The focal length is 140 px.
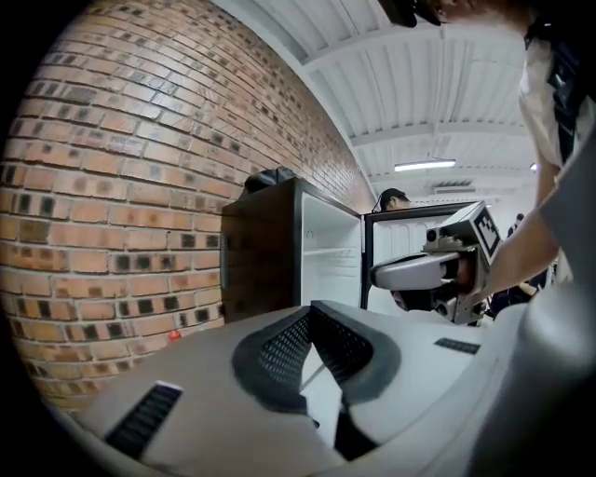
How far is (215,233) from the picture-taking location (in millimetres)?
417

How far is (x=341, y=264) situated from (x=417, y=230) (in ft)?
0.98

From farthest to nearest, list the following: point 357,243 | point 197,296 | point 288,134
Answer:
point 288,134, point 357,243, point 197,296

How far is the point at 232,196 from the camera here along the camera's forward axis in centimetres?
47.9

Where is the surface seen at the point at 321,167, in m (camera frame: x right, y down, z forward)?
(0.124, -0.556, 1.062)

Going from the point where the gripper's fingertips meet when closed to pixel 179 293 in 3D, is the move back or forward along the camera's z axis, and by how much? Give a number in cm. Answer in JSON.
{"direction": "forward", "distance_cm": 19.3}

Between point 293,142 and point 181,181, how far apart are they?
69.9 cm

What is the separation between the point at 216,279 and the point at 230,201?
0.28 meters

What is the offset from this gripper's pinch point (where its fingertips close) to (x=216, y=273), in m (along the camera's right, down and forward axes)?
(-0.296, 0.066, 0.291)

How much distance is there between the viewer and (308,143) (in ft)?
3.07

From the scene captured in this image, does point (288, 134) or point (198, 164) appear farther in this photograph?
point (288, 134)

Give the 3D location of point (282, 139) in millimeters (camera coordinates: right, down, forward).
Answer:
(-137, -562, 716)

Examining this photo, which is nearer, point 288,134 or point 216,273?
point 216,273

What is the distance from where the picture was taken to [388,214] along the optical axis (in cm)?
43.0

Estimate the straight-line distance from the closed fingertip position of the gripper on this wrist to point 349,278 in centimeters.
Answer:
45.4

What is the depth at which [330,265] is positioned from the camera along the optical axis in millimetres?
575

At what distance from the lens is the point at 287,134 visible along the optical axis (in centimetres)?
74.8

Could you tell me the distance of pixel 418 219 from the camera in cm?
36.0

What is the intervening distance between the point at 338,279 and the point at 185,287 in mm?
530

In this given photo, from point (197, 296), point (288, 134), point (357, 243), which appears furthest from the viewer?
point (288, 134)

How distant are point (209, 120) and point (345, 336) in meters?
0.71

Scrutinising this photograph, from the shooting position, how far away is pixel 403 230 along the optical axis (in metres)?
0.40

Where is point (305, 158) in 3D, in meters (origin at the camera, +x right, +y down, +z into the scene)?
(-0.003, -0.530, 0.892)

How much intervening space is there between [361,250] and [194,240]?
0.56m

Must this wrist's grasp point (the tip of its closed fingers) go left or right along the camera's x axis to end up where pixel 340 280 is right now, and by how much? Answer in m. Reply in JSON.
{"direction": "right", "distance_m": 0.129}

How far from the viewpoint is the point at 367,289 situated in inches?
18.61
